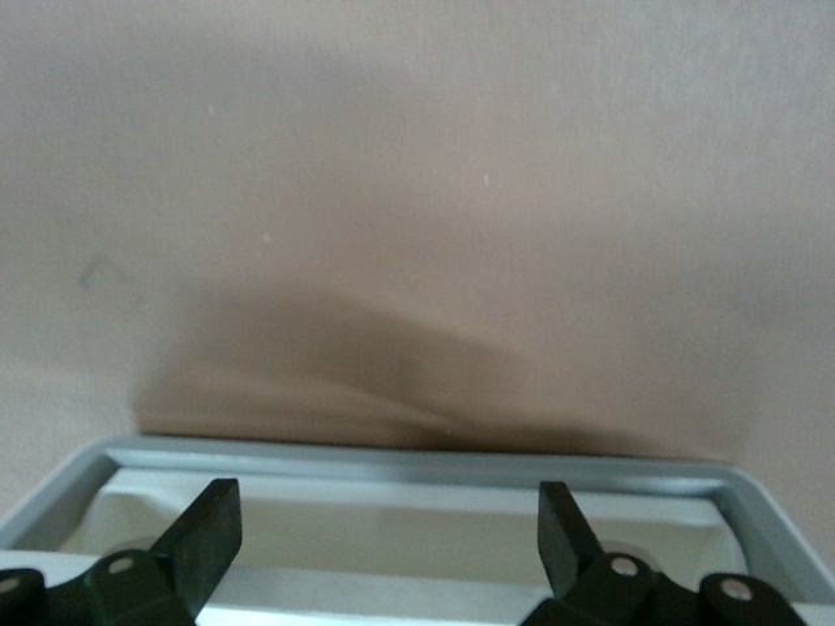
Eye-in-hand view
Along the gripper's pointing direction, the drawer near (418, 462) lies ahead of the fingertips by 4.6 cm.
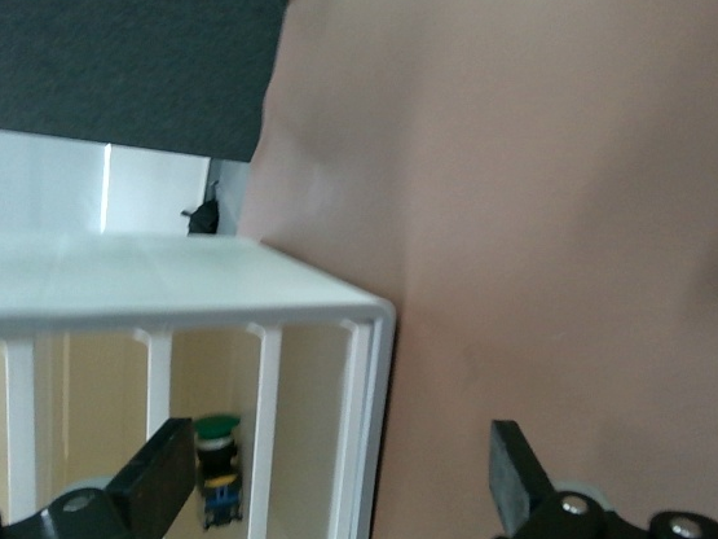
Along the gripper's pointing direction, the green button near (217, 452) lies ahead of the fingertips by 22.0 cm.
